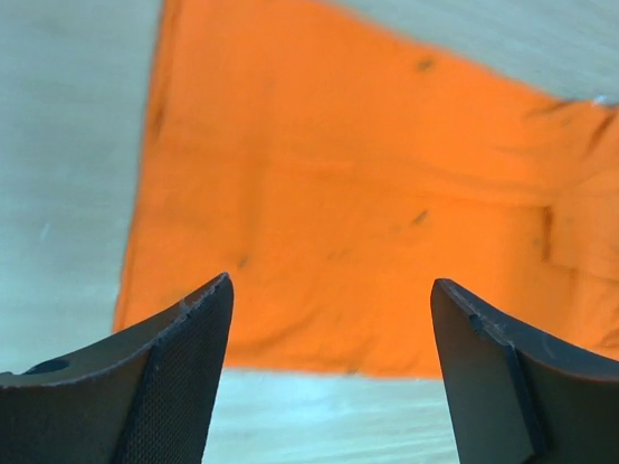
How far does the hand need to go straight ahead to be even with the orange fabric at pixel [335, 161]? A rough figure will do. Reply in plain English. Around 192 mm to go.
